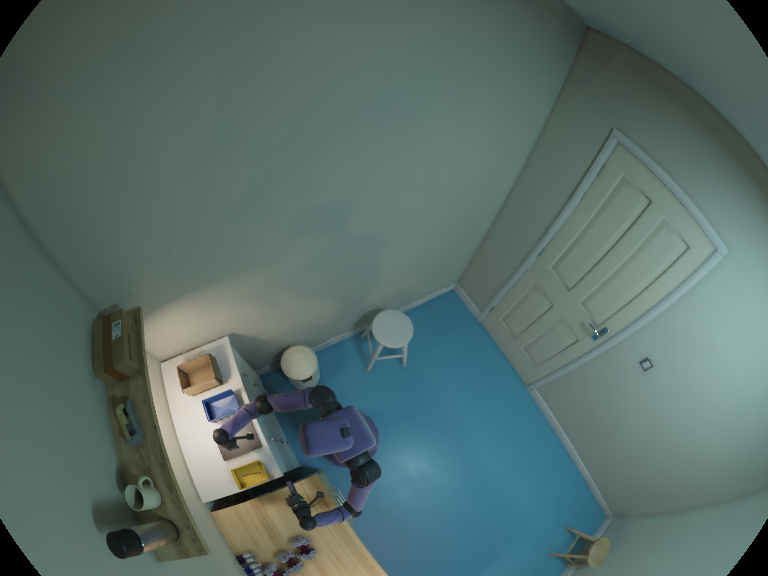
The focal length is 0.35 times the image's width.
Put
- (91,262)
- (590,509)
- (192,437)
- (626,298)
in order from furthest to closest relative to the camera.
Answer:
(590,509)
(626,298)
(192,437)
(91,262)

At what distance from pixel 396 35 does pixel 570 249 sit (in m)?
1.575

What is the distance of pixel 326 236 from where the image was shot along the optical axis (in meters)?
1.163

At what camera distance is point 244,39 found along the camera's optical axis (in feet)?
1.285

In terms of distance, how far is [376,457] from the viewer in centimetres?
170.4

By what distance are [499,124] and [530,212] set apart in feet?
2.464

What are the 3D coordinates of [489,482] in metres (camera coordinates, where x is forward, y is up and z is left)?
(1.658, -1.561, -0.846)

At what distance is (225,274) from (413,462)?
5.812 ft

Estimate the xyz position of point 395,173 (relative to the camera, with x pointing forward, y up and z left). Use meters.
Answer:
(1.071, 0.484, -0.049)

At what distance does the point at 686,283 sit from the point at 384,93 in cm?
173.0

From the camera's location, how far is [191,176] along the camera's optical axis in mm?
607

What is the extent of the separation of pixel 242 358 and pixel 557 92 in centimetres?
250.0

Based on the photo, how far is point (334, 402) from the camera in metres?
0.915

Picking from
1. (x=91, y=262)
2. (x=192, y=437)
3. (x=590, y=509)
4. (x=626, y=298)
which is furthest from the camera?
(x=590, y=509)

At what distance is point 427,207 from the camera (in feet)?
4.552

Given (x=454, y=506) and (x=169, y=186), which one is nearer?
(x=169, y=186)

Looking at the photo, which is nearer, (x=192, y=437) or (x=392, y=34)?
(x=392, y=34)

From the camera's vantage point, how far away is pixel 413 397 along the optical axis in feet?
6.614

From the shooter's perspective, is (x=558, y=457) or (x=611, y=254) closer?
(x=611, y=254)

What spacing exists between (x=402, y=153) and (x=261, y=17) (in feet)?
2.430

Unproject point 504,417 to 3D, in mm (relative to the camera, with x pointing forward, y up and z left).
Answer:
(1999, -1125, -1046)

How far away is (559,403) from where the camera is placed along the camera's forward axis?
1862mm

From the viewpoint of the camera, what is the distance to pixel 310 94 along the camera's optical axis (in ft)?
2.039
